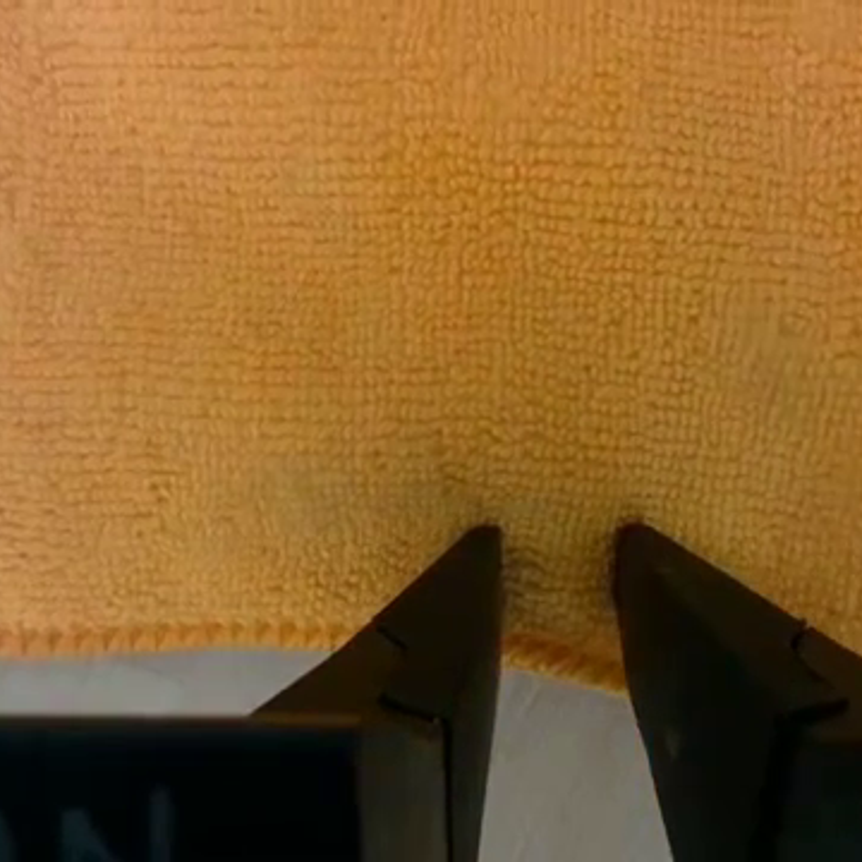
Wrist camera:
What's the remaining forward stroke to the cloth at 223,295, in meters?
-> 0.009 meters
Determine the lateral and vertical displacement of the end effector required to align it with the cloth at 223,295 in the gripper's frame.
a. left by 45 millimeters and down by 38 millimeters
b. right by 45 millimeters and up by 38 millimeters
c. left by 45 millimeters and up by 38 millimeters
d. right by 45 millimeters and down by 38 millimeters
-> c
